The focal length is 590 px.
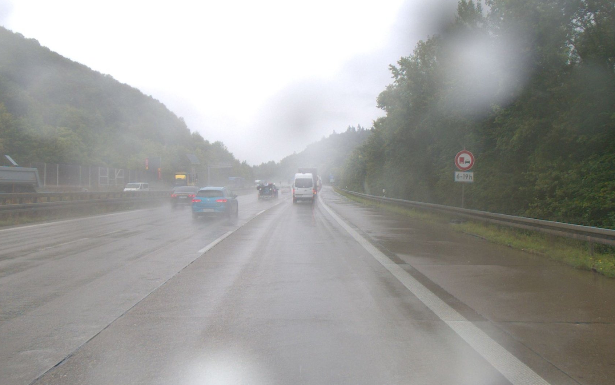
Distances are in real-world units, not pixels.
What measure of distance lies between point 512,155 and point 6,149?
21.5m

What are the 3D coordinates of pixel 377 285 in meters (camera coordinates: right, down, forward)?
(1.08, 1.38, 9.17)

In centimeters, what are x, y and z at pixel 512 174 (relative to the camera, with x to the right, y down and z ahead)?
(930, -78, 2673)

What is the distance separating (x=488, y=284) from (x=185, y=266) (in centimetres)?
1483

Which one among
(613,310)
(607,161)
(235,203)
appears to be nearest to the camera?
(613,310)

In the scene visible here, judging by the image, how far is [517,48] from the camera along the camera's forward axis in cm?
2246

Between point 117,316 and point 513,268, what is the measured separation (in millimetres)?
18478

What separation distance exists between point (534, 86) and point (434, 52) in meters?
22.3

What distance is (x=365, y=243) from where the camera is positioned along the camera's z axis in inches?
618

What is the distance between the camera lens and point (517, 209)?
26.4m

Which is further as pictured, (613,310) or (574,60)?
(574,60)

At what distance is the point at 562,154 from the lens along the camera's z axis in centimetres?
2403

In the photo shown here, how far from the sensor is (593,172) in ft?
63.0

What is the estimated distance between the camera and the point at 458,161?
2297 cm

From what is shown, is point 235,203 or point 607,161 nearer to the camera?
point 607,161

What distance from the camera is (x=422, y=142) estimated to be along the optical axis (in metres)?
23.3

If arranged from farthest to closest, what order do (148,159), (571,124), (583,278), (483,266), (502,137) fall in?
(148,159) → (502,137) → (483,266) → (571,124) → (583,278)

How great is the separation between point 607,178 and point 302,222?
34.4 metres

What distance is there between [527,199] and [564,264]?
43.3 feet

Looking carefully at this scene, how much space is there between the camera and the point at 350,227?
2142 centimetres

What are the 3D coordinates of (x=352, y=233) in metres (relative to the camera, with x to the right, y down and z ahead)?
(1.45, 1.25, 18.94)

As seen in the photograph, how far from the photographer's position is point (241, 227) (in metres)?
20.5

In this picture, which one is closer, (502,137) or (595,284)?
(595,284)
